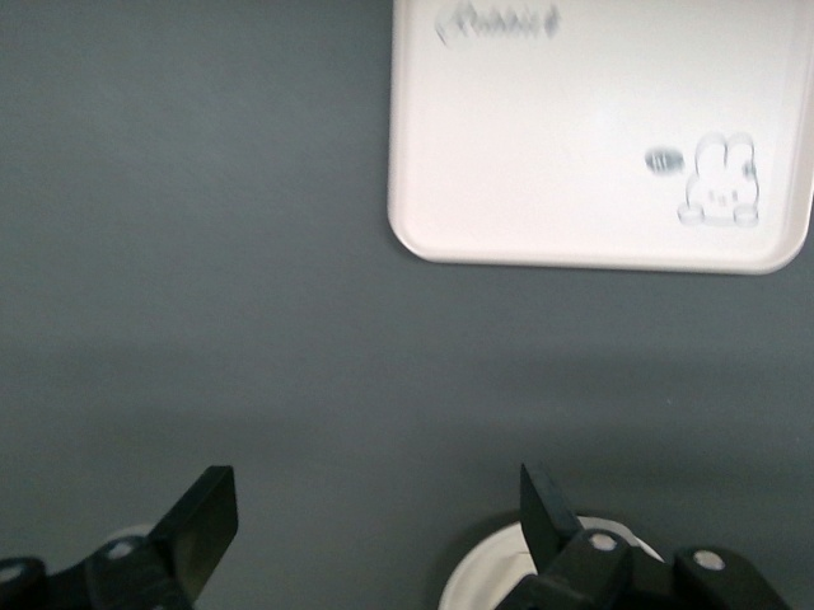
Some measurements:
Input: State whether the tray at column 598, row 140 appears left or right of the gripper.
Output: Right
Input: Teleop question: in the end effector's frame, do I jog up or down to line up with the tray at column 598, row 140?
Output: Up
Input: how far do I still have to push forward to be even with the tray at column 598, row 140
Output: Around 8.5 inches
